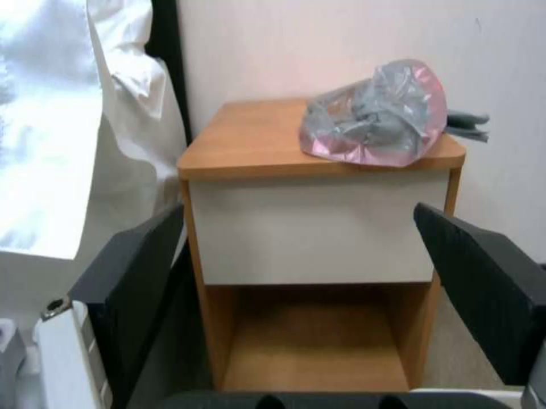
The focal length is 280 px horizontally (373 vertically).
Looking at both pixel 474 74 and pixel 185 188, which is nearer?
pixel 185 188

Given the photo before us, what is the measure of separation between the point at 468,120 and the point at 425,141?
14.5cm

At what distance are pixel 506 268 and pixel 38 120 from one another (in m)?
0.183

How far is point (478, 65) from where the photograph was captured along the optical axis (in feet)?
2.012

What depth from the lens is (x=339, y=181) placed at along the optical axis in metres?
0.373

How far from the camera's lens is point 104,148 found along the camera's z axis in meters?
0.194

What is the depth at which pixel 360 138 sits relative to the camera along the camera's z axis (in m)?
0.339

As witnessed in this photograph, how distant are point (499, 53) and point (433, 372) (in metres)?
0.558

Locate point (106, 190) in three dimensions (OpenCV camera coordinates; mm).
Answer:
(-141, -8, 233)

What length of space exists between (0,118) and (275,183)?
288 millimetres

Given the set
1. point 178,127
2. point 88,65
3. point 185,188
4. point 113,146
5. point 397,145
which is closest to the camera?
point 88,65

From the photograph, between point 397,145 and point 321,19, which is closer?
point 397,145

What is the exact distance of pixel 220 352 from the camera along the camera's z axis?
549 millimetres

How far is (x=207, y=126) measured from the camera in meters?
0.527

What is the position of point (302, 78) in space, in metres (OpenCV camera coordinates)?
(0.070, -0.218, 0.651)

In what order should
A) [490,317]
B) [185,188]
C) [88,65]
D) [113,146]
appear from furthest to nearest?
1. [185,188]
2. [113,146]
3. [88,65]
4. [490,317]

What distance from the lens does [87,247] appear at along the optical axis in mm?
233

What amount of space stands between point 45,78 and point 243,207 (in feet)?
0.942

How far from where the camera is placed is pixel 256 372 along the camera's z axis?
1.895 feet

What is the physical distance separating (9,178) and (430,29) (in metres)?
0.718

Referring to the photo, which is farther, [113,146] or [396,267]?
[396,267]

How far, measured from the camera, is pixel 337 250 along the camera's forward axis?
41.4cm

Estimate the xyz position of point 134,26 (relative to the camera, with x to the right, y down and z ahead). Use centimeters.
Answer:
(-24.1, -22.9, 47.8)
